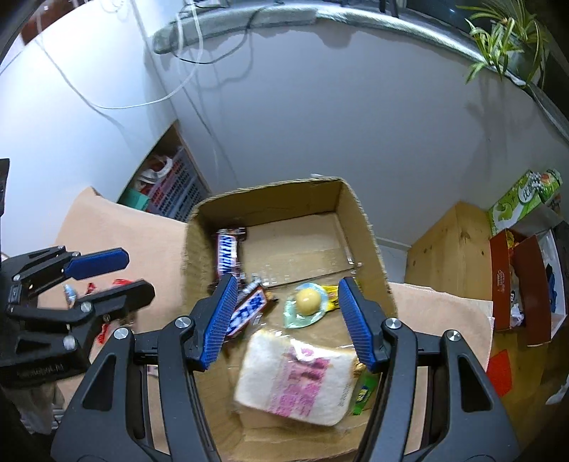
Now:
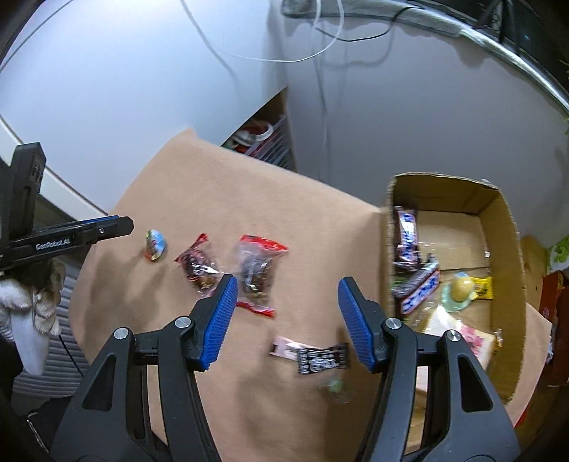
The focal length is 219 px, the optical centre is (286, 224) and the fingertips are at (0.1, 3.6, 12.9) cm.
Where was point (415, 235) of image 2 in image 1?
[236, 256]
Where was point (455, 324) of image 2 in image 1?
[286, 345]
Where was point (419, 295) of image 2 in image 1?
[240, 317]
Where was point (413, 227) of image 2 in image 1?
[233, 249]
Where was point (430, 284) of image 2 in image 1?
[252, 305]
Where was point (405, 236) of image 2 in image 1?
[222, 260]
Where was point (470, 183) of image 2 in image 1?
[295, 185]
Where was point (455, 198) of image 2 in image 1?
[288, 203]
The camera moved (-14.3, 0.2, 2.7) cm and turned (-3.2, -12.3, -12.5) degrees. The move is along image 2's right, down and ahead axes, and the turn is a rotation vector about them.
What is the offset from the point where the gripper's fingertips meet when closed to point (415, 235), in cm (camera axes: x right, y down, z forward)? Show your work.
Match in image 1: (236, 256)
Lens distortion: too large to triangulate
Depth by eye ≈ 19.7 cm
Right of the camera ≈ 13.3 cm
Down from the camera ≈ 1.1 cm
From the fingertips = (right, down, depth) − fingertips = (13.3, 1.1, 19.7) − (0.1, 3.6, 12.9) = (13.2, -2.5, 6.8) cm
Between the fingers? no
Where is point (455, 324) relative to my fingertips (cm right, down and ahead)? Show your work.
Match in image 1: (286, 345)
Lens distortion: too large to triangulate
Depth by eye ≈ 14.2 cm
Right of the camera ≈ 15.7 cm
Down from the camera ≈ 9.3 cm
From the fingertips = (right, down, depth) − fingertips = (15.7, 9.3, 14.2) − (0.1, 3.6, 12.9) = (15.6, 5.7, 1.3) cm
Between the fingers? no
